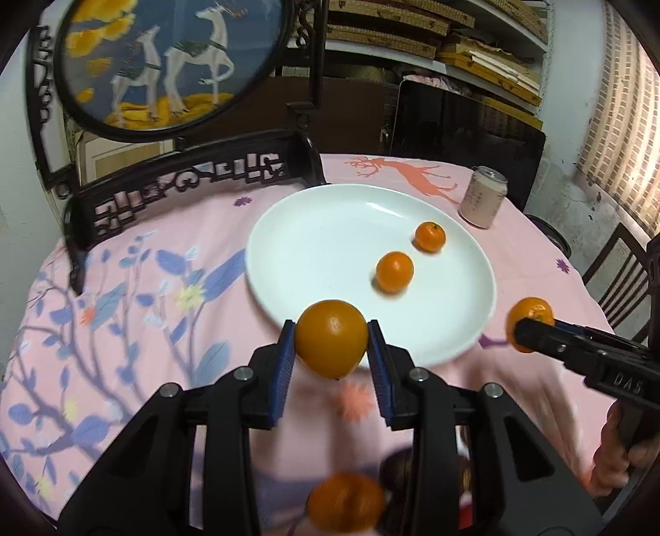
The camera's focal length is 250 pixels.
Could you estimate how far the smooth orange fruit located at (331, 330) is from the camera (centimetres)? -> Depth: 10.5 cm.
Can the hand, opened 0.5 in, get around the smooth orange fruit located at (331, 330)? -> No
